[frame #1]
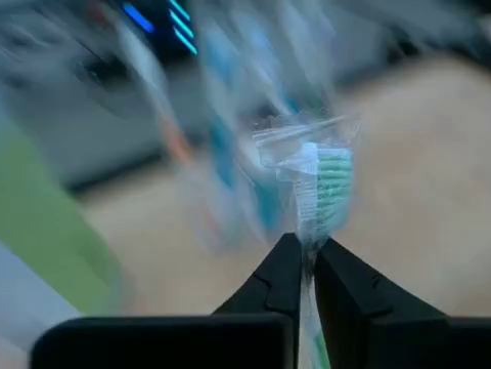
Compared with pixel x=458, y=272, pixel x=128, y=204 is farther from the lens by 9.3 cm.
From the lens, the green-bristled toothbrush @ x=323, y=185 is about 9.6 cm away.
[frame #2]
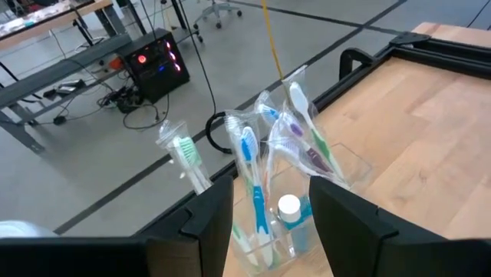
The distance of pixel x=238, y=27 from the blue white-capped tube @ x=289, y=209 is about 314.8 cm.
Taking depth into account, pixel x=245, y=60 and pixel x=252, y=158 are 233.3 cm apart.
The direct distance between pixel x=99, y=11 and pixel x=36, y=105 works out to 103.6 cm.
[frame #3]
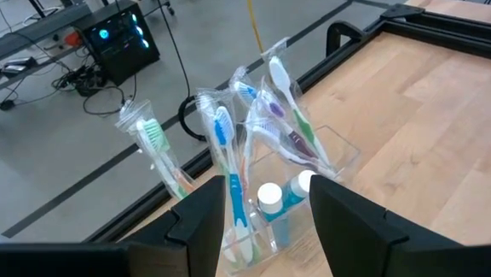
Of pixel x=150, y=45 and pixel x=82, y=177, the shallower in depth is pixel x=82, y=177.
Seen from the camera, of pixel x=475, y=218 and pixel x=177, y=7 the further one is pixel x=177, y=7.
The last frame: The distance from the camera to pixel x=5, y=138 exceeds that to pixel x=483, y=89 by 158.3 cm.
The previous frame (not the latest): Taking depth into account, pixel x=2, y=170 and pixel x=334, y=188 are 288.8 cm apart.
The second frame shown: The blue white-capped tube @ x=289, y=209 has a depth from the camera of 25.3 cm.
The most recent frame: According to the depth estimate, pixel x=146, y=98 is 199.4 cm from the camera.
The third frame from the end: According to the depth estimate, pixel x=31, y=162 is 23.3 cm from the camera.
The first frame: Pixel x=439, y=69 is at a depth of 49.3 cm.
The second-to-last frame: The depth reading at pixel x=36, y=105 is 226.0 cm.
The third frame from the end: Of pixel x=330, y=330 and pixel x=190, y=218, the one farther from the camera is pixel x=190, y=218.
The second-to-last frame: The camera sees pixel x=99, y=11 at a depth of 214.8 cm.
